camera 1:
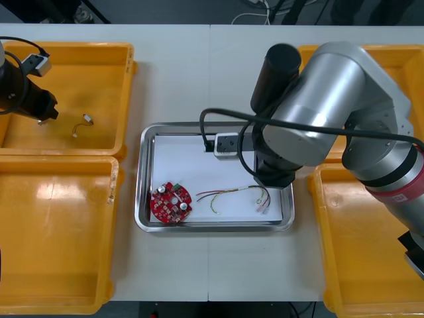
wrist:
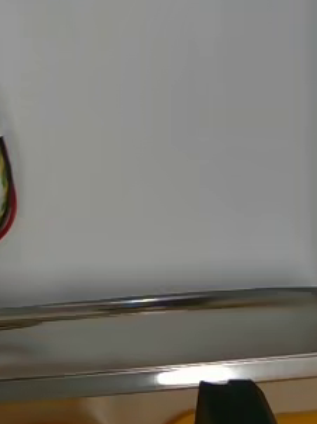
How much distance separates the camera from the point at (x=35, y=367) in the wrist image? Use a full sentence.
The distance from the camera to the point at (x=35, y=367) in the wrist image comes out to 20.7cm.
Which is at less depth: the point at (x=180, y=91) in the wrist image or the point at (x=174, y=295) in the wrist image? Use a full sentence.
Of the point at (x=180, y=91) in the wrist image and the point at (x=174, y=295) in the wrist image, the lower depth value goes to the point at (x=180, y=91) in the wrist image.
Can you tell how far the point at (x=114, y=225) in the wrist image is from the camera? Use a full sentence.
The image puts the point at (x=114, y=225) in the wrist image at a depth of 21.3cm.
